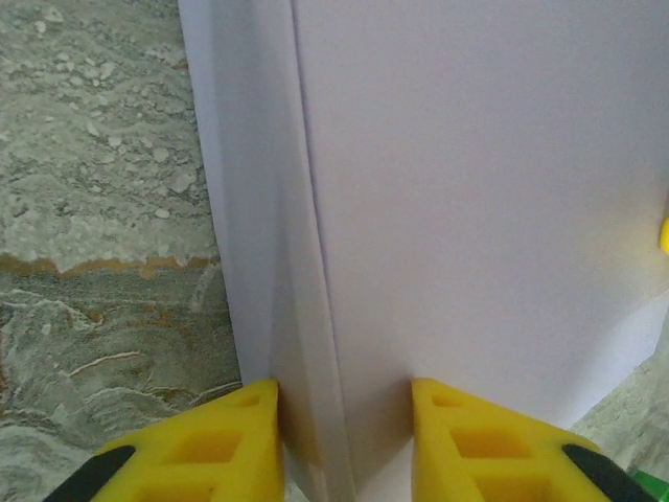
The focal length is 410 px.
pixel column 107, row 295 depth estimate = 90 millimetres
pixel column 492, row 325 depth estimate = 115 millimetres
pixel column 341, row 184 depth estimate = 79 millimetres
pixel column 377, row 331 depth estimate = 89 millimetres
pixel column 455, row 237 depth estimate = 100 millimetres
